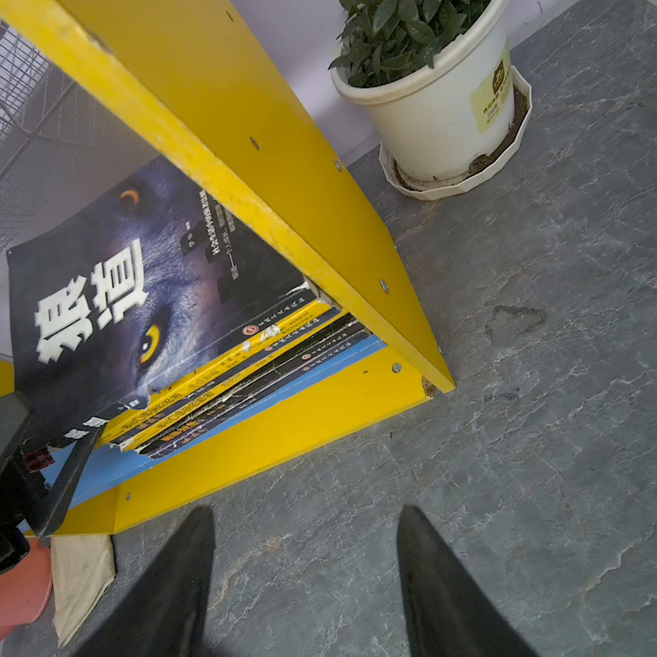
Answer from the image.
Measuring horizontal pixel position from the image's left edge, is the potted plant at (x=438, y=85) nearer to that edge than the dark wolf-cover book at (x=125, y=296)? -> no
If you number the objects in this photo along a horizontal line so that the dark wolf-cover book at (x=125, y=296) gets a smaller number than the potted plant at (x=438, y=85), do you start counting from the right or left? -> left
